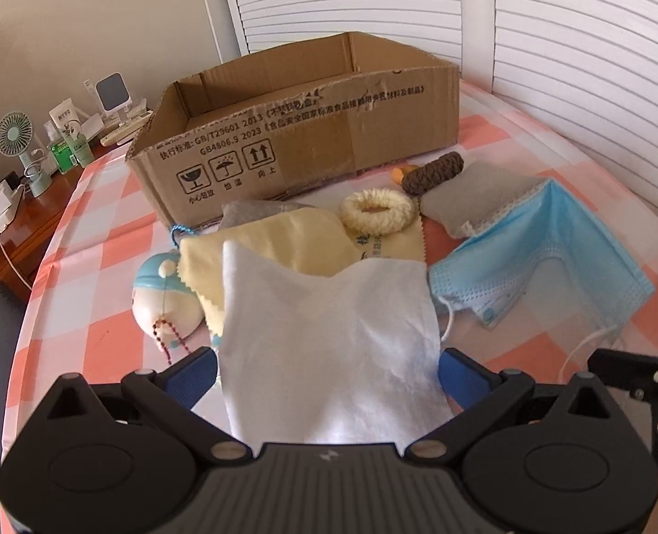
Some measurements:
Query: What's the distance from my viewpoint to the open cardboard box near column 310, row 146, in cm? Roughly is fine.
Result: Depth: 23 centimeters.
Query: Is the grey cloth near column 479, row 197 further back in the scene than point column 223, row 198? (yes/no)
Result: no
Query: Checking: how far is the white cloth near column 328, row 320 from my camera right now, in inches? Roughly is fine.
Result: Somewhere near 6 inches.
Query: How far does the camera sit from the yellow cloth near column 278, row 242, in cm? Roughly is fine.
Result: Roughly 18 centimeters.
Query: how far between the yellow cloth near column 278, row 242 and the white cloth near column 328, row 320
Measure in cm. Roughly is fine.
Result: Looks like 5 centimeters.
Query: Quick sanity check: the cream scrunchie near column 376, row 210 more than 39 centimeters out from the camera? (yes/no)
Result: no
